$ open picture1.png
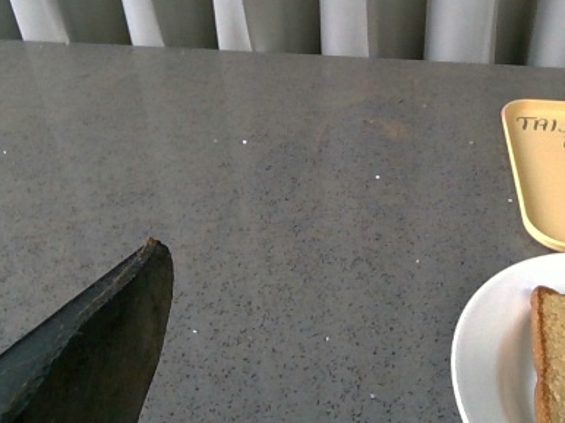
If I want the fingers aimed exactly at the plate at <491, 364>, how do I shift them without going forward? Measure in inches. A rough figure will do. 3in to the right; 8in down
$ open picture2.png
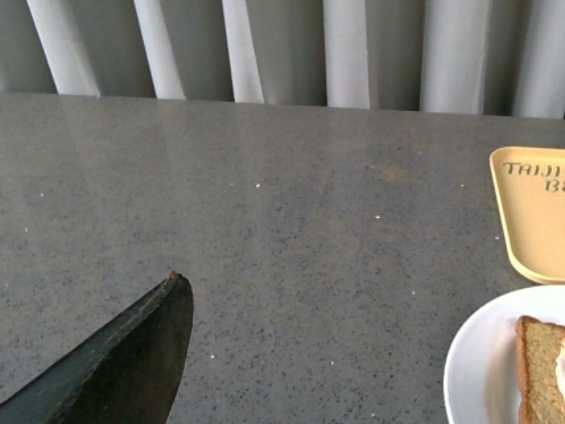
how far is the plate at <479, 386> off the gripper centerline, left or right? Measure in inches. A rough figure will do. 3in to the right
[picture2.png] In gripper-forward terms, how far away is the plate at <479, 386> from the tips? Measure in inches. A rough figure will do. ~6in
